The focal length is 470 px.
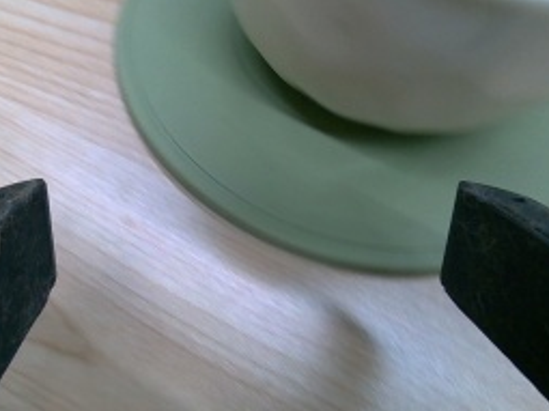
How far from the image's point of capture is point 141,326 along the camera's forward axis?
106mm

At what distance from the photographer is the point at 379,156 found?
0.141m

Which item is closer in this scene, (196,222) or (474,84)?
(474,84)

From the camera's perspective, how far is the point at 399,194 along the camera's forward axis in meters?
0.137

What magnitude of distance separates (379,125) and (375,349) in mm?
56

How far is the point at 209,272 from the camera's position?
11.6 cm

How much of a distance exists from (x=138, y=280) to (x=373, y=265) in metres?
0.059

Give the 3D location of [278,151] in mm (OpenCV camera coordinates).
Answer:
(1, -15, 134)

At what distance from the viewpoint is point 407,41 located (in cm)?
9.0

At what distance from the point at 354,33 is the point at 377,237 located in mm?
56

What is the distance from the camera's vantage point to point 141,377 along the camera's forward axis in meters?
0.101

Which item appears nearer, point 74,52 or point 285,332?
point 285,332

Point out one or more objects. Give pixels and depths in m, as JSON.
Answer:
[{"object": "bowl", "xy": [423, 39], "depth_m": 0.089}, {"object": "saucer", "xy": [270, 175], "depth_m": 0.130}]

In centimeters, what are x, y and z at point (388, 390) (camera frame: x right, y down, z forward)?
(2.5, 4.2, 11.3)

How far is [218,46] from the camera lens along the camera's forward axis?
0.150 m

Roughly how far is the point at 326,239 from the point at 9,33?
11.9 cm

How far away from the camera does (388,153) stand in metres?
0.143

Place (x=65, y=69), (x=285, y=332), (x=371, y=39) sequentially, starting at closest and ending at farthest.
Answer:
(x=371, y=39) → (x=285, y=332) → (x=65, y=69)
